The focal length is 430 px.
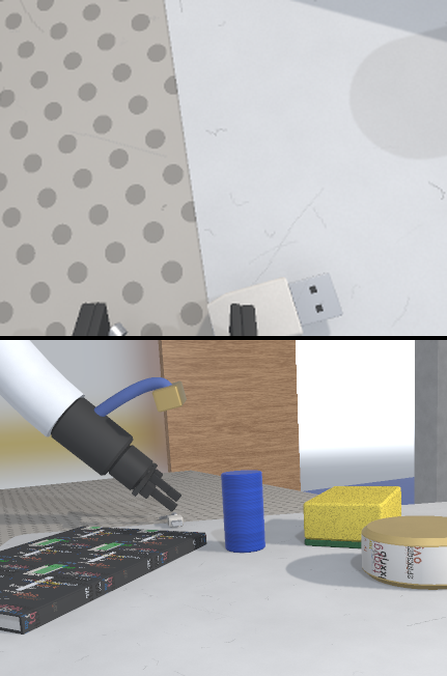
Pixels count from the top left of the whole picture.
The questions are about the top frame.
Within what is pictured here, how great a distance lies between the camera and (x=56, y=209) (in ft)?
0.467

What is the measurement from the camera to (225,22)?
15.3cm

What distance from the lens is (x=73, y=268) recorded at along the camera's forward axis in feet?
0.446

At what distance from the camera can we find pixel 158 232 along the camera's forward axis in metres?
0.136

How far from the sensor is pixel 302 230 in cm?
13.0

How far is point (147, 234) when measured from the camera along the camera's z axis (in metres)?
0.136

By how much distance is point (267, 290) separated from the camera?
4.61 inches
